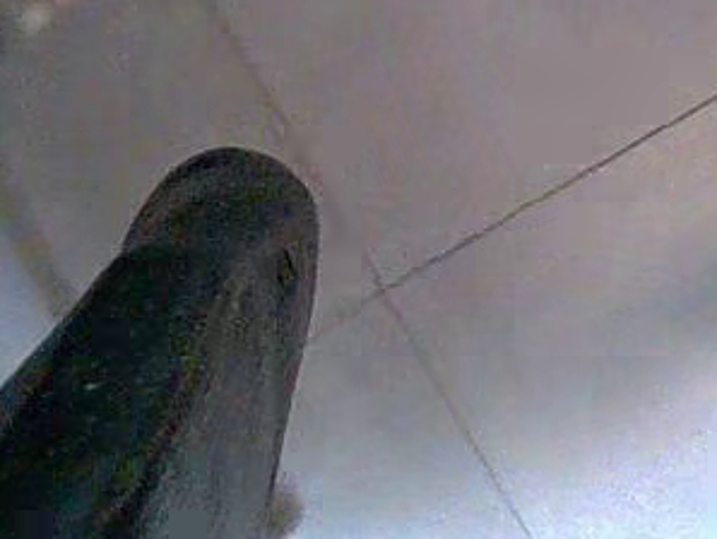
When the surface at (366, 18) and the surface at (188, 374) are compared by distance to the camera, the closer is the surface at (188, 374).
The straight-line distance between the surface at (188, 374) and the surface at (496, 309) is 60 cm.
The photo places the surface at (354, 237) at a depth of 67 cm.
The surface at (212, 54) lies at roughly 68 cm from the camera.
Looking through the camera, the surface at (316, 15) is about 65 cm away.
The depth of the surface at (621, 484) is 66 cm.
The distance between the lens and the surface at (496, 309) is 65 cm.
